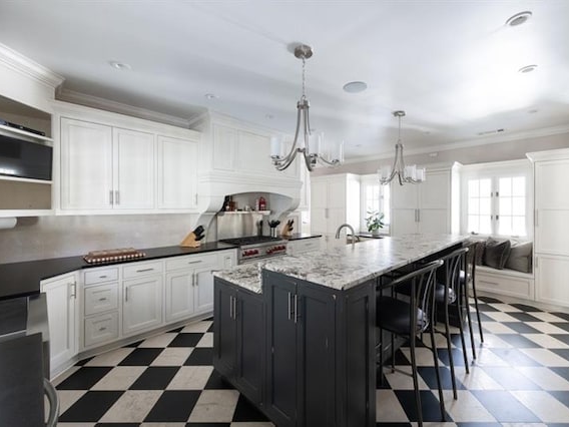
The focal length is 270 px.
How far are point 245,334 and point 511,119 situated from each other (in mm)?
4517

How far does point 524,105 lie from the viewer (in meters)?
3.21

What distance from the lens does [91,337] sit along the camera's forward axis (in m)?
2.62

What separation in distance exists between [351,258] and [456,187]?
3990 millimetres

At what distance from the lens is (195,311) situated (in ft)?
11.0

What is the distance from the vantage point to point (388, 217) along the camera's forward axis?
6.20 metres

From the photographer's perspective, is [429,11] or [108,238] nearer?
[429,11]

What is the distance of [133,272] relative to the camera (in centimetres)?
287

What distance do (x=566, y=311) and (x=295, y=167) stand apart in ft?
14.4

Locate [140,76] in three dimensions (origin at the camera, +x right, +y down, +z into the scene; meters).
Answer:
(-1.37, -1.31, 2.64)

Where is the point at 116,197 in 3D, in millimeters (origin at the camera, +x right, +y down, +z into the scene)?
(-1831, -169, 3027)

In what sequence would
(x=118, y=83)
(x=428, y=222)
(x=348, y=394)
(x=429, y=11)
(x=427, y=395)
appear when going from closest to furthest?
(x=348, y=394), (x=429, y=11), (x=427, y=395), (x=118, y=83), (x=428, y=222)

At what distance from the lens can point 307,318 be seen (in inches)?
58.6

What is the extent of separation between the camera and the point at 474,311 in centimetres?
364

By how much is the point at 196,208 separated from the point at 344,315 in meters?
2.88

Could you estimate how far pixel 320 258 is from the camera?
201 cm

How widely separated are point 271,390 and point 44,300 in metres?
1.61

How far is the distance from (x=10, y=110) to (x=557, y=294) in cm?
655

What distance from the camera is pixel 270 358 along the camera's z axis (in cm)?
170

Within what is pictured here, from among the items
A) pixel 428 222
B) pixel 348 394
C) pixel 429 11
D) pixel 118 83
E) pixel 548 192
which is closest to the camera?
pixel 348 394

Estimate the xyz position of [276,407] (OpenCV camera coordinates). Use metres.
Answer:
(-0.04, 1.20, 1.67)

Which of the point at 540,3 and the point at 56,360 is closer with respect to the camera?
the point at 540,3

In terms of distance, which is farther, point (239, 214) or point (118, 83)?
point (239, 214)
